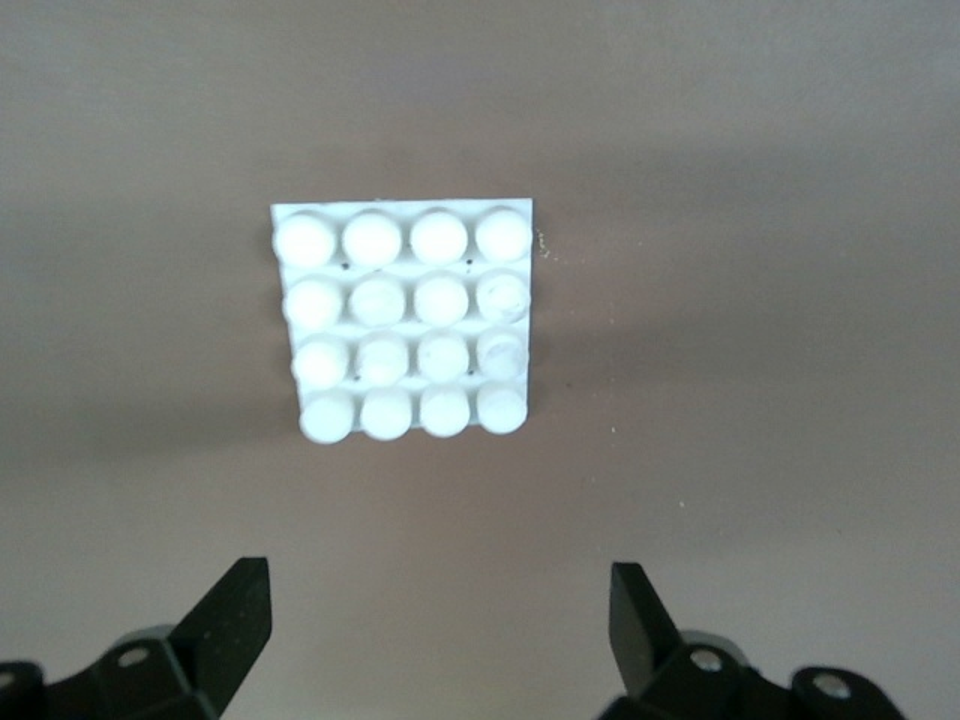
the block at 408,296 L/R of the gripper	Left.
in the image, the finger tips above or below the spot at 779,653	Above.
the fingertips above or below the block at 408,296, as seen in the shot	Below.
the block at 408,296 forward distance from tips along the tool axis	0.155 metres.
